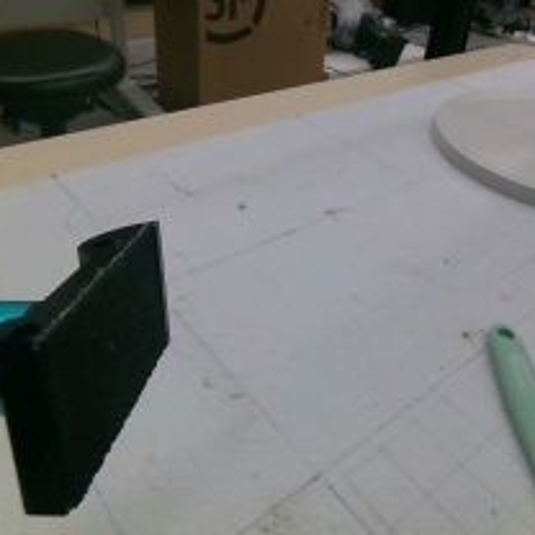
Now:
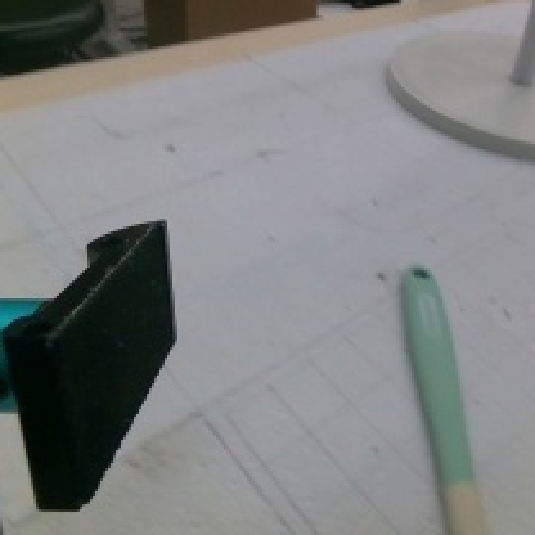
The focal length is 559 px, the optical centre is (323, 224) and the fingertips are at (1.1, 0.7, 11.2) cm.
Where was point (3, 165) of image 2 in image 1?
[85, 223]
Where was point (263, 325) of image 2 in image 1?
[364, 385]
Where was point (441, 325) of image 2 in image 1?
out of view
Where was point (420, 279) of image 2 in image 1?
[505, 338]
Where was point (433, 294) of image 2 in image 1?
[521, 353]
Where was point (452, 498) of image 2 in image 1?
out of view
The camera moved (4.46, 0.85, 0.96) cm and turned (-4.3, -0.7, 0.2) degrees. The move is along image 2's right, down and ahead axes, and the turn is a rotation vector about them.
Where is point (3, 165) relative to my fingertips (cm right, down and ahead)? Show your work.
Match in image 1: (85, 223)
Lens distortion: small
Without the rotation = (85, 223) rotated by (4.3, 0.7, -0.2) degrees = (92, 182)
Parallax in x = 92 - 3 = 89 px
Pixels from centre = 92 - 323 = -231 px
Depth = (focal length * move right - pixels from centre * move ahead) / parallax = (559 * 4.46 - (-231) * 0.96) / 89 = (2493.14 - (-221.76)) / 89 = 2714.9 / 89 = 30.5 cm
Right of the camera ≈ -17.7 cm
Down from the camera ≈ -3.2 cm
Offset = (right, down, depth) - fingertips = (-17.7, -3.2, 30.5) - (1.1, 0.7, 11.2) = (-18.8, -3.9, 19.3) cm
Between the fingers? no
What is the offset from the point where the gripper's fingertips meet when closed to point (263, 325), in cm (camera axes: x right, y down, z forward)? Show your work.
Match in image 1: (364, 385)
Lens distortion: small
Without the rotation = (364, 385) rotated by (4.3, 0.7, -0.2) degrees = (371, 340)
Parallax in x = 371 - 263 = 108 px
Pixels from centre = 371 - 323 = 48 px
Depth = (focal length * move right - pixels from centre * move ahead) / parallax = (559 * 4.46 - 48 * 0.96) / 108 = (2493.14 - 46.08) / 108 = 2447.06 / 108 = 22.7 cm
Right of the camera = (x - centre x) * depth / focal length = (263 - 323) * 22.7 / 559 = -2.4 cm
Down from the camera = (y - centre y) * depth / focal length = (325 - 224) * 22.7 / 559 = 4.1 cm
Offset = (right, down, depth) - fingertips = (-2.4, 4.1, 22.7) - (1.1, 0.7, 11.2) = (-3.5, 3.4, 11.5) cm
Between the fingers? no
